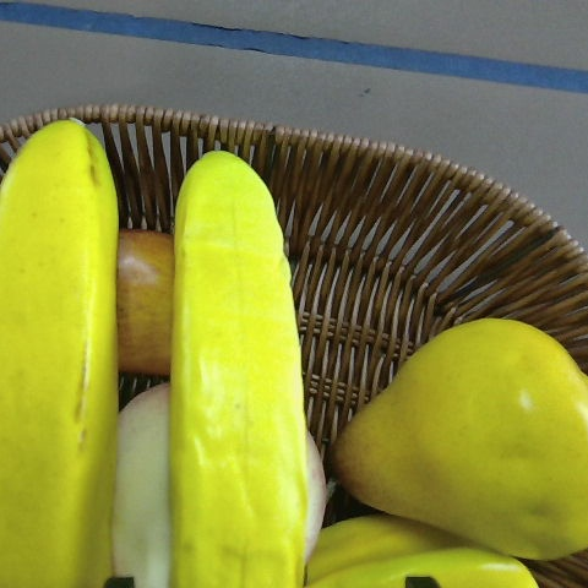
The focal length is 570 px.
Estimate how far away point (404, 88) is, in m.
0.250
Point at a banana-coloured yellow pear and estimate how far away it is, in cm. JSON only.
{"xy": [482, 444], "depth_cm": 16.7}
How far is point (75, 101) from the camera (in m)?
0.257
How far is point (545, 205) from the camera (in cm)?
24.4
